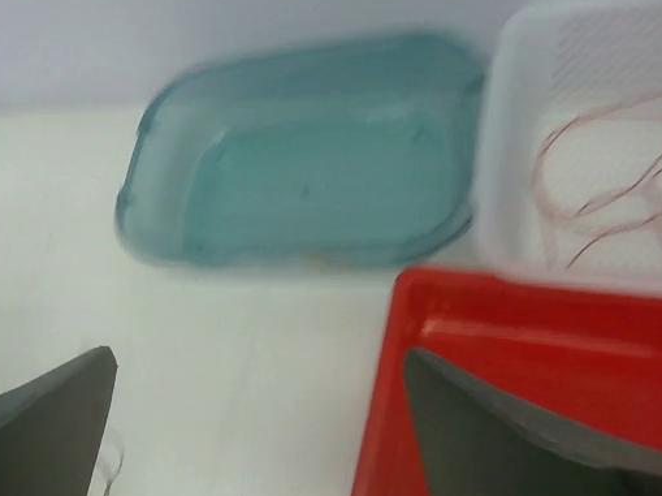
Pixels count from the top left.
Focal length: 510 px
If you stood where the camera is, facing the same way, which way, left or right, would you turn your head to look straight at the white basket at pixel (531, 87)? Right
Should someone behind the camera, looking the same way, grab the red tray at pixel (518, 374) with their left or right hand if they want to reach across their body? Left
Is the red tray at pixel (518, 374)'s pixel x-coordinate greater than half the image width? Yes
